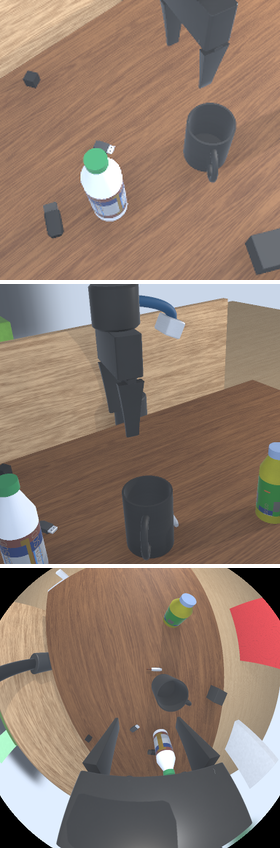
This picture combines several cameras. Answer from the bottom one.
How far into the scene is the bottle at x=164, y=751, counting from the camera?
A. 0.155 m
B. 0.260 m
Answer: B
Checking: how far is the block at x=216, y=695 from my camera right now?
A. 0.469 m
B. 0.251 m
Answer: B
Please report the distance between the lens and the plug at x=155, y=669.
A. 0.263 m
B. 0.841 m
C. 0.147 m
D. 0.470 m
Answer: A
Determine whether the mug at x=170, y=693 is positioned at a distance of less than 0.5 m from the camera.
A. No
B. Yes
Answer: B
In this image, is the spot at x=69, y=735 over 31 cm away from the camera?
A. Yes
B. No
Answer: A
